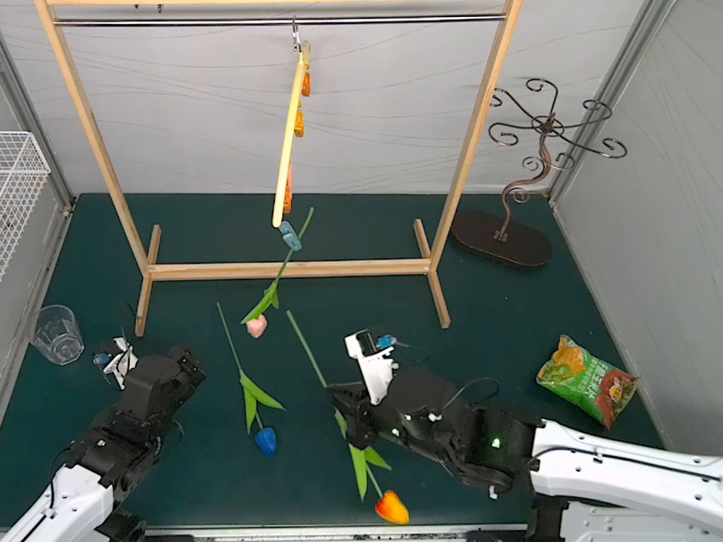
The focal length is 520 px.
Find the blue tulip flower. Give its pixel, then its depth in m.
(268, 440), 0.839 m
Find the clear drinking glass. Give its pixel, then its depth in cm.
(58, 336), 98.8 cm
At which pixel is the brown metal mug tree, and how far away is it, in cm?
(478, 232), 114.5 cm
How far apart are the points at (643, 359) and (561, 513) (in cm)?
47.7
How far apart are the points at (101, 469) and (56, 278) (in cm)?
61.8
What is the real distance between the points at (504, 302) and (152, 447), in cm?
75.2
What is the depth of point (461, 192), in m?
0.899
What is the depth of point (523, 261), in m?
1.107
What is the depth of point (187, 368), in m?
0.773
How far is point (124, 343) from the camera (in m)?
0.768
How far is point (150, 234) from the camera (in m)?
1.138
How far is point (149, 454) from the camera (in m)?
0.621
